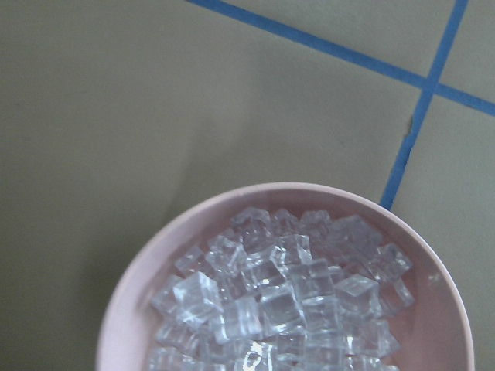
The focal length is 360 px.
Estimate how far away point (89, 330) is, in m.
0.287
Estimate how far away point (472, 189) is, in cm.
29.2
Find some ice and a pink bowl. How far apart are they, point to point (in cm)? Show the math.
Ice: pixel (196, 293), depth ≈ 21.8 cm
Pink bowl: pixel (431, 330), depth ≈ 21.5 cm
Gap in the image plane ≈ 14.4 cm
Depth gap = 21.8 − 21.5 = 0.3 cm
Distance = √(gap in the image plane² + depth gap²) = √(14.4² + 0.3²) = 14.4 cm
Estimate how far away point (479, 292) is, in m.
0.291
